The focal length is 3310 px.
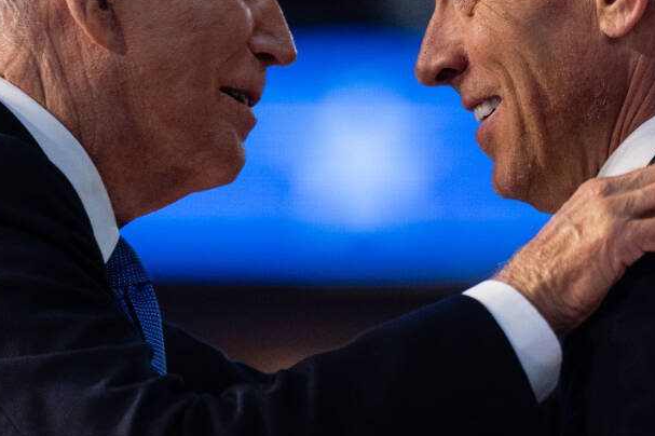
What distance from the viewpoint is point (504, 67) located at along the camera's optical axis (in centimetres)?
461

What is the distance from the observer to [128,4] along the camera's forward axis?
4.77 m

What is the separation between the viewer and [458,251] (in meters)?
13.7

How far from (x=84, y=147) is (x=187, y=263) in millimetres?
9004

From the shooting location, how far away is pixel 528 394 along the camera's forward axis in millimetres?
3845

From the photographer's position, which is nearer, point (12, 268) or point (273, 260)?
point (12, 268)

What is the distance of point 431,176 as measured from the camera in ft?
44.7

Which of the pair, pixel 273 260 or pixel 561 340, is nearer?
pixel 561 340

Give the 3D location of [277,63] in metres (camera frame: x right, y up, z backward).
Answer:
(-0.08, 0.25, -5.25)

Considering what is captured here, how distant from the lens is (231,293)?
13.9 meters

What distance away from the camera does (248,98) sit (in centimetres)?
513

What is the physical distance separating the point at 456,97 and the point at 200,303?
1384 mm

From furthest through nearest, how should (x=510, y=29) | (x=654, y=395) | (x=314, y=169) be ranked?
(x=314, y=169), (x=510, y=29), (x=654, y=395)

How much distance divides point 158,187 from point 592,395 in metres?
1.31

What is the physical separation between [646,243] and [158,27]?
126cm

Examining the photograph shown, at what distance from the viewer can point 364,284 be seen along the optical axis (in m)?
13.8

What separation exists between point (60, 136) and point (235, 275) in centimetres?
913

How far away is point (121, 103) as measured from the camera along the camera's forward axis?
187 inches

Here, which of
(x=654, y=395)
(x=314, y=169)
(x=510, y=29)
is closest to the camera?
(x=654, y=395)

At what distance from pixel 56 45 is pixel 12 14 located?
0.08 m

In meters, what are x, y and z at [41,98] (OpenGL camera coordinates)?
(-0.40, 0.17, -4.67)

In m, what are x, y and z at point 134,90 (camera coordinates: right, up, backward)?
(-0.28, 0.18, -4.77)

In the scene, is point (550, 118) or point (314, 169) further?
point (314, 169)
